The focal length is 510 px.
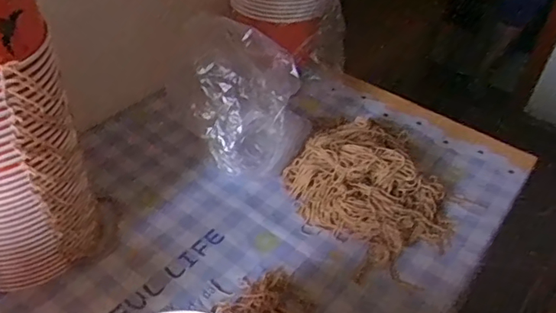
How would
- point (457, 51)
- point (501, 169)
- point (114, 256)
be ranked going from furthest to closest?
point (457, 51)
point (501, 169)
point (114, 256)

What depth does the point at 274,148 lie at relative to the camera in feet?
2.401

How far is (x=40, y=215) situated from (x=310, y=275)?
0.318m

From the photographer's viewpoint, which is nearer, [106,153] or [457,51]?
[106,153]

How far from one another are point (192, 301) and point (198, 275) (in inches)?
1.41

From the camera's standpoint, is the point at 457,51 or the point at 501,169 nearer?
the point at 501,169

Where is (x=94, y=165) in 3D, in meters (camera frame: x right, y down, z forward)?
(-0.265, 0.013, 0.737)

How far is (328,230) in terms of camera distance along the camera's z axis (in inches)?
27.03

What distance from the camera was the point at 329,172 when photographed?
718mm

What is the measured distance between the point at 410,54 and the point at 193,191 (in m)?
0.673

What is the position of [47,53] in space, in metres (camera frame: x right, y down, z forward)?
(-0.213, -0.096, 0.472)

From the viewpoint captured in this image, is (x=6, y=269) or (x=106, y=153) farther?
(x=106, y=153)

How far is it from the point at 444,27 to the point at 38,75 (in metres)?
0.856

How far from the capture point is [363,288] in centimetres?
62.5

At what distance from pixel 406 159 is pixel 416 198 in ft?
0.189

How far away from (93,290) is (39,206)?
129mm

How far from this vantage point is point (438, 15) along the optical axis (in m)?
1.003

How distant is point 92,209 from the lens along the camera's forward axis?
631 mm

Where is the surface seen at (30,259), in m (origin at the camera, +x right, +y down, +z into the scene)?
(-0.277, 0.116, 0.570)

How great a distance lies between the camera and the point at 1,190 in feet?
1.655

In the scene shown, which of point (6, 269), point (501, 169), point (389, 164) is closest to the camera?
point (6, 269)

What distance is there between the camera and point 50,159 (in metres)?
0.508

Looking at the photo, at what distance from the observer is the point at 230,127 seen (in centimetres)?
67.2
